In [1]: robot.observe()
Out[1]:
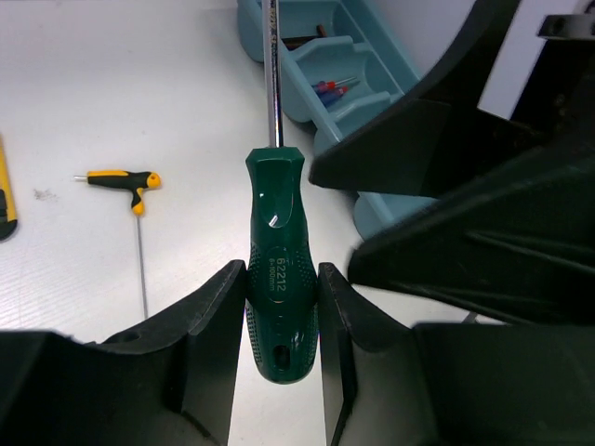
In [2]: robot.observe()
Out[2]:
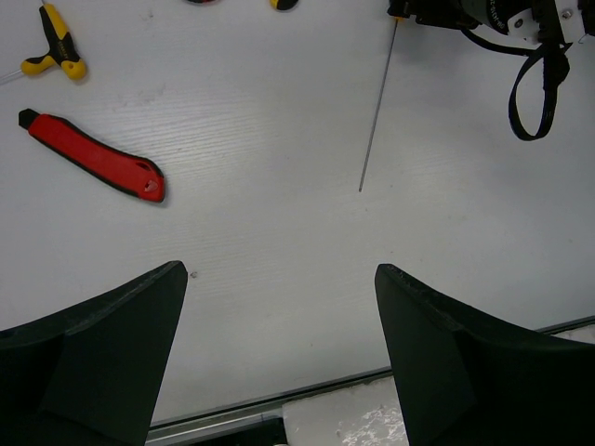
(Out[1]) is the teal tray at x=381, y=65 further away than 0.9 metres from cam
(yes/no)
no
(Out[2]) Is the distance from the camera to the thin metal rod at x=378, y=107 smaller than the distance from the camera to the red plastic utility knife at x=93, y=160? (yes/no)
no
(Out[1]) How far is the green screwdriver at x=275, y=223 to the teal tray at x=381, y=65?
Just about 0.663 metres.
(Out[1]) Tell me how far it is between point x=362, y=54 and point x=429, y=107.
About 0.595 metres, straight-line.
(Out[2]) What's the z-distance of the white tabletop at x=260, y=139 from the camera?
Roughly 0.385 metres from the viewpoint.
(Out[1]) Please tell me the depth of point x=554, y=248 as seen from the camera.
Point x=554, y=248 sits about 0.103 metres away.
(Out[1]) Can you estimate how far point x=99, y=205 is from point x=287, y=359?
It's about 0.346 metres.
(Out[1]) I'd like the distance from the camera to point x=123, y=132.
Roughly 0.446 metres from the viewpoint.
